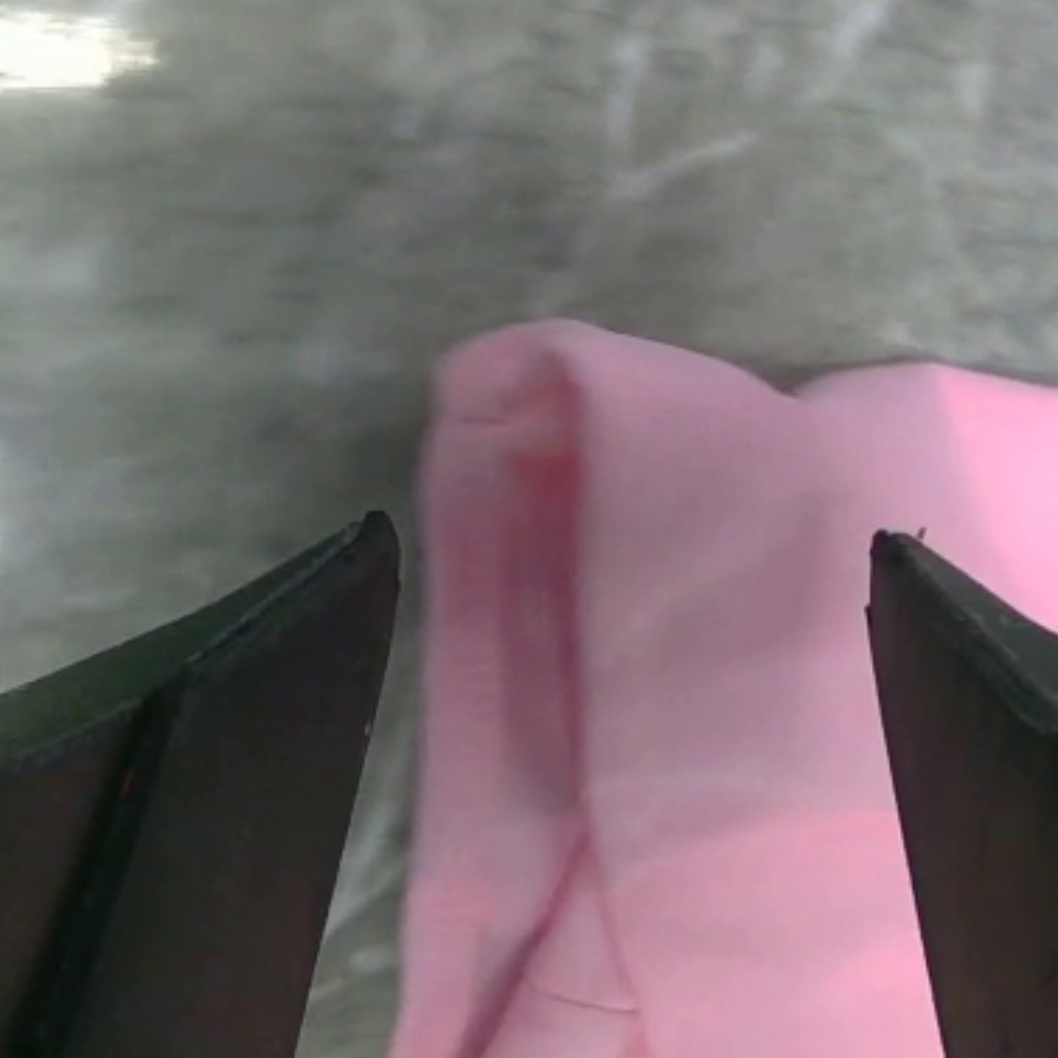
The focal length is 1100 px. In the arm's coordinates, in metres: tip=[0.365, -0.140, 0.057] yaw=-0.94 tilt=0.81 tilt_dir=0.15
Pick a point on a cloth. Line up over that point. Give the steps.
Cloth: pixel (660, 896)
Going straight down, the gripper lands at: (536, 484)
Offset right in the picture ~ 0.022 m
Offset up in the picture ~ -0.080 m
Picture right, in the arm's axes = (cos(yaw), sin(yaw)) = (cos(-0.94), sin(-0.94)) = (0.590, -0.808)
Picture up, in the arm's axes = (-sin(yaw), cos(yaw)) = (0.808, 0.590)
Move = offset right * picture right + offset up * picture up = 0.022 * (0.590, -0.808) + (-0.080) * (0.808, 0.590) = (-0.052, -0.065) m
Target = tip + move = (0.365, -0.140) + (-0.052, -0.065) = (0.313, -0.205) m
Length of the move = sqrt((-0.052)**2 + (-0.065)**2) = 0.083 m
Lined up already (within 0.02 m)? 0.083 >= 0.02, so no
